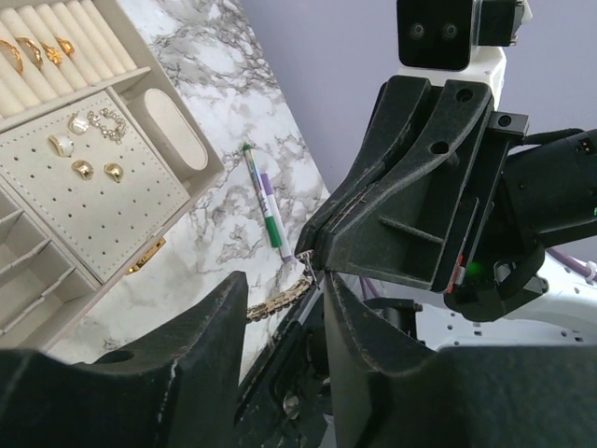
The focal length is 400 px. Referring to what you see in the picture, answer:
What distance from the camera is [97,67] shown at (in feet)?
0.959

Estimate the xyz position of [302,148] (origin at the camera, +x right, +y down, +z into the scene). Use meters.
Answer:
(0.007, -0.128, 0.689)

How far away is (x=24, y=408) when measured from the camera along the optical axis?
0.108ft

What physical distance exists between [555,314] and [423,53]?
0.827 ft

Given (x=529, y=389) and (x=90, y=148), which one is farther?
(x=90, y=148)

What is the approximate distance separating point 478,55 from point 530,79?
43.8 centimetres

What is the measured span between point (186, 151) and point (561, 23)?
0.533 meters

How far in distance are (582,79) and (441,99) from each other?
50.2cm

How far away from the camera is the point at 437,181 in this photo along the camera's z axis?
0.194 metres

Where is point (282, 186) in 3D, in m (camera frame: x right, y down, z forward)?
(-0.024, -0.056, 0.598)

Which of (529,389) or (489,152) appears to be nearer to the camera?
(529,389)

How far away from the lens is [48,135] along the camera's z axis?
0.240 m

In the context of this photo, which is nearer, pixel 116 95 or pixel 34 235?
pixel 34 235

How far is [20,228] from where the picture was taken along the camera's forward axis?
21.7 cm

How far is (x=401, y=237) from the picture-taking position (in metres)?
0.185

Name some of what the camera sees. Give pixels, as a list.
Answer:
- chain (278, 301)

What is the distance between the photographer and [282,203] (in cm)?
58.4

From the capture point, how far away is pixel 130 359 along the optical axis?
6.9cm
